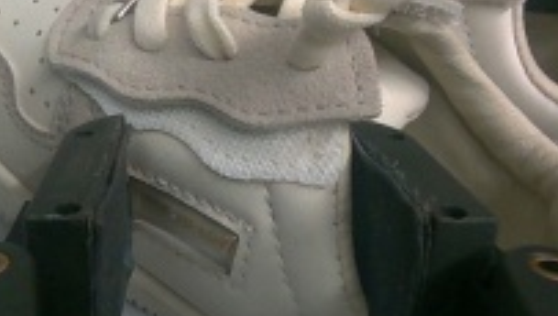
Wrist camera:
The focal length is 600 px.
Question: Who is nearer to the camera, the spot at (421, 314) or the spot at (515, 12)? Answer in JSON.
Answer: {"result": "spot at (421, 314)"}

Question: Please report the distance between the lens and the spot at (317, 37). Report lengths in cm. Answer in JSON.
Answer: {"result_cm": 8.9}

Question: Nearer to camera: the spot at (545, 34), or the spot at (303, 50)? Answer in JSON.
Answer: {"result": "spot at (303, 50)"}

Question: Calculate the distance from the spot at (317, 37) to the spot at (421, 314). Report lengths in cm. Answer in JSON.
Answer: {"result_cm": 4.0}

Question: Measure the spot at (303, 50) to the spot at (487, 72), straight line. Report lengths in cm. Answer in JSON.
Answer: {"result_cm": 4.0}

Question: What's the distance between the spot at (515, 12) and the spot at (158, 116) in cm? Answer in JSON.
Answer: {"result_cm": 6.6}

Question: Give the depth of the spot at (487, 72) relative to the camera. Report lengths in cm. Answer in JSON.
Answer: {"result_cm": 11.3}

